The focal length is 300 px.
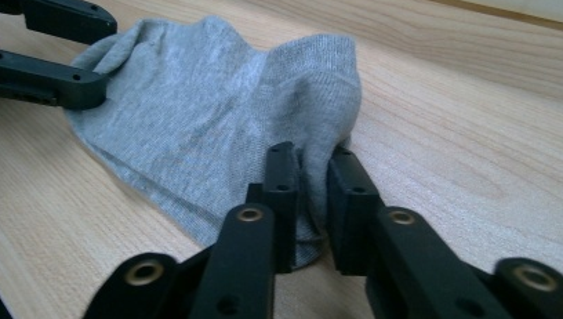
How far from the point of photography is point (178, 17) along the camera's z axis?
187 mm

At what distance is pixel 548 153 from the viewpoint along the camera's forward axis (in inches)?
4.11

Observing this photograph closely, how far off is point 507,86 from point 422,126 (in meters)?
0.04

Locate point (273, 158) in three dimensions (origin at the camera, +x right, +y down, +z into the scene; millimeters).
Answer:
(-2, 0, 90)

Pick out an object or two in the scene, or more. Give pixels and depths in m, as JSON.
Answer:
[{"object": "sock", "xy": [199, 111], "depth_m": 0.126}]

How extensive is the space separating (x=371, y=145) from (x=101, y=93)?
12.3 centimetres

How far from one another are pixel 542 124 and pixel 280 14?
133 millimetres

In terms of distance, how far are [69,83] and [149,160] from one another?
5.7 cm

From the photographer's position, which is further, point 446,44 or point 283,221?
point 446,44

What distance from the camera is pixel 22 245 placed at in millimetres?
126

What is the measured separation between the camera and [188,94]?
0.440 feet

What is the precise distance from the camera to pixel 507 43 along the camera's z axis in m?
0.13

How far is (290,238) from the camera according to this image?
77 mm

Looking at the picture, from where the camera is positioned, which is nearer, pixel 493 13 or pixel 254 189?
pixel 254 189

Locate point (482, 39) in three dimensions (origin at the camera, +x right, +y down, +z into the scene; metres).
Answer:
(0.091, -0.054, 0.134)

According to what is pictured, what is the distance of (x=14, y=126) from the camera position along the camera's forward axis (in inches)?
6.45

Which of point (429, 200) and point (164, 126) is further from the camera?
point (164, 126)

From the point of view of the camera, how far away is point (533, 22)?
13.3 centimetres
